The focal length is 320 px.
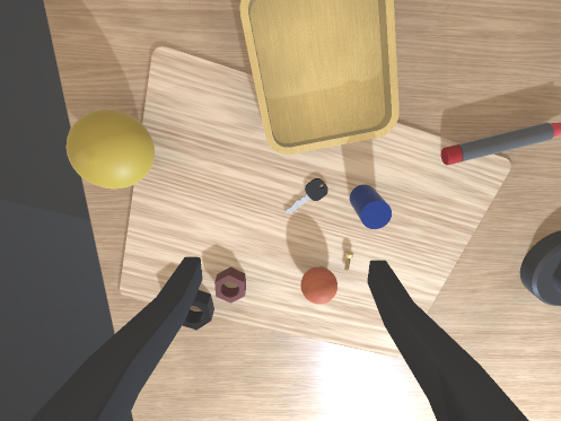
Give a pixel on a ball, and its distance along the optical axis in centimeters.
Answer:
[110,149], 24.8 centimeters

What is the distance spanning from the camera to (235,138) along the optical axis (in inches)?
12.14

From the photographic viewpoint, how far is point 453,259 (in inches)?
14.26

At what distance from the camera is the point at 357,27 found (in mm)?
272

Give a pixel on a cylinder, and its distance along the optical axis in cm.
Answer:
(370, 207), 28.5 cm

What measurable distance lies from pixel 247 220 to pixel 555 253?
12.92 inches

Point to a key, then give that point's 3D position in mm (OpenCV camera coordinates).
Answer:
[310,193], at (31, -17, 327)

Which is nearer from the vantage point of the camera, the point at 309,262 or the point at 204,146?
the point at 204,146

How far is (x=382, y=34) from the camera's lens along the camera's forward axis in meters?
0.27

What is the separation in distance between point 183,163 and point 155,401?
0.34 metres

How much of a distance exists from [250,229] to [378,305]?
231 millimetres

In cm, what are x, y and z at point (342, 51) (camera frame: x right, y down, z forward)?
(5.4, -13.8, 27.9)

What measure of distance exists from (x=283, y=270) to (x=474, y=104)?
0.25 meters

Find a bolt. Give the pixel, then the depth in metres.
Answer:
(349, 257), 0.349 metres

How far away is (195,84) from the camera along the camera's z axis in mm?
290

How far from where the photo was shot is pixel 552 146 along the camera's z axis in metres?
0.32

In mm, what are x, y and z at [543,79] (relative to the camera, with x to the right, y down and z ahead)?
(241, -120, 294)

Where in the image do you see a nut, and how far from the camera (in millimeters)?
(230,291), 366 millimeters

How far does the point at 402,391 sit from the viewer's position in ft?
1.45

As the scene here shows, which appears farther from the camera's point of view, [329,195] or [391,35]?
[329,195]

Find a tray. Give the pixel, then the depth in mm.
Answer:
(322, 67), 283 mm

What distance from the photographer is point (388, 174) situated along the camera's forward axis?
324 millimetres
